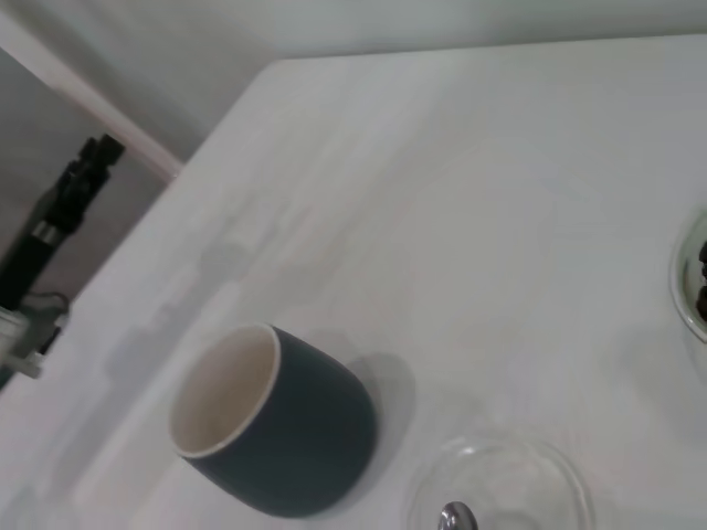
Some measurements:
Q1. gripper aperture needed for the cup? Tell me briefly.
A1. The true width of the cup is 10.8 centimetres.

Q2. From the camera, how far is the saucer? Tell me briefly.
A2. The scene depth at the saucer is 30.6 centimetres.

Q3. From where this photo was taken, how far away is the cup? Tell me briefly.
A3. The camera is separated from the cup by 31.5 centimetres.

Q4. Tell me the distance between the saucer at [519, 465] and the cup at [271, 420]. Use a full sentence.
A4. A string stretched from the saucer to the cup would measure 11.6 centimetres.

